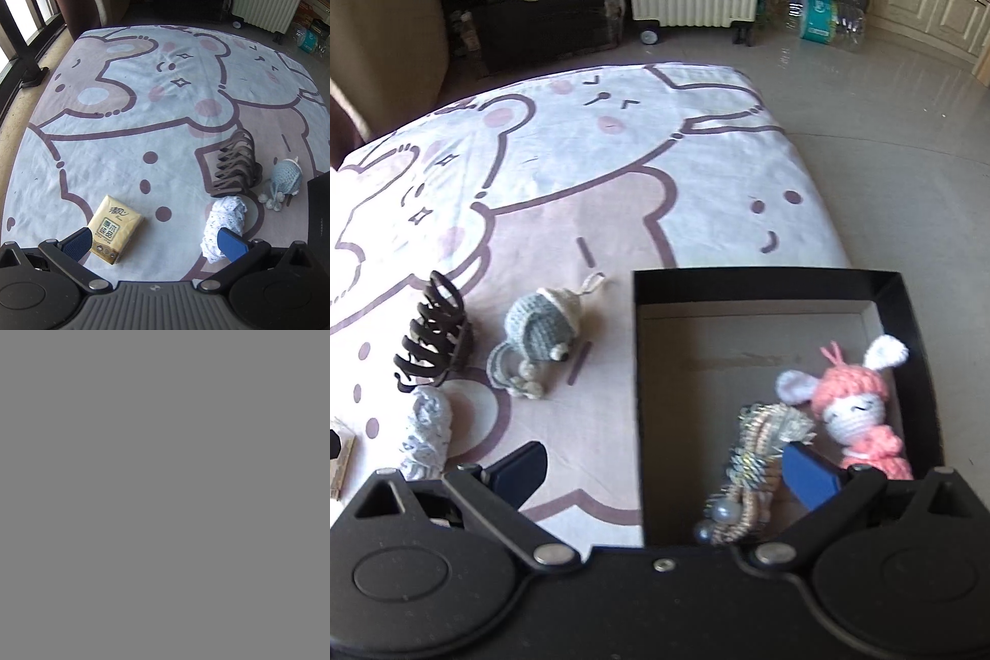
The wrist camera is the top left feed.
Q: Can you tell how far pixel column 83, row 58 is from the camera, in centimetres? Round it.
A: 38 cm
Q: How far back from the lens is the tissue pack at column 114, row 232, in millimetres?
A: 209 mm
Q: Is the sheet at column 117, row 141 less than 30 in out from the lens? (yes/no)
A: yes
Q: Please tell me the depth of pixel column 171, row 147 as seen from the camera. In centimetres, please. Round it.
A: 28 cm
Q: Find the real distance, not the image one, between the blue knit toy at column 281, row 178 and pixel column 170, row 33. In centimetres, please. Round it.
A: 43 cm
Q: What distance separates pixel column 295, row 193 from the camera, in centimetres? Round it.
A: 24 cm
